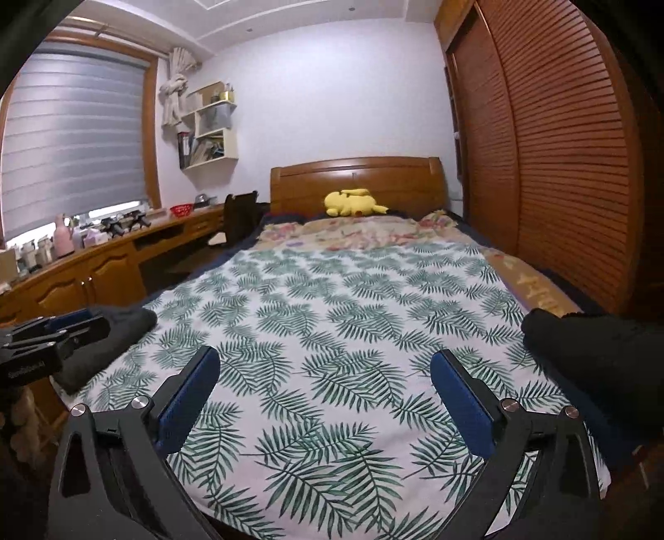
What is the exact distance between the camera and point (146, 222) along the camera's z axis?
4.577 ft

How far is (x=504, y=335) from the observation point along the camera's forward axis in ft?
1.44

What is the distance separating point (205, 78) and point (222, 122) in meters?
0.75

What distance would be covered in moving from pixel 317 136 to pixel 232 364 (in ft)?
6.60

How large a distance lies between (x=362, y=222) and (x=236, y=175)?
1.32m

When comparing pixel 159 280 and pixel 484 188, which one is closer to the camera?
pixel 484 188

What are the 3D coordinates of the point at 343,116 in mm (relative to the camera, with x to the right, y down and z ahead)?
(163, -1345, 1845)

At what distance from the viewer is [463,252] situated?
0.84 m

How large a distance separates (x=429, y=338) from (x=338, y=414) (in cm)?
26.2

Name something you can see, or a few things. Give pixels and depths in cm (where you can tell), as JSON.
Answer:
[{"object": "wooden tabletop", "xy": [161, 224], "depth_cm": 147.6}, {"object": "black bundled garment", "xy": [598, 361]}, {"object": "grey window blind", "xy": [74, 137]}]

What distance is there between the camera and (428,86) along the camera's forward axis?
62.78 inches

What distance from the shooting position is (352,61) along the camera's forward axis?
5.381 feet

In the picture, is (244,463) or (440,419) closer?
(244,463)

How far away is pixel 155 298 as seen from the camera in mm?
818

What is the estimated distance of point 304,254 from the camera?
1.21m

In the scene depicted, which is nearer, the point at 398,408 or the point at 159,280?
the point at 398,408

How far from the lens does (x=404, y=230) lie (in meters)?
1.50

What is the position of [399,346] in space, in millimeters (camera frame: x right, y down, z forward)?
(152, 142, 490)
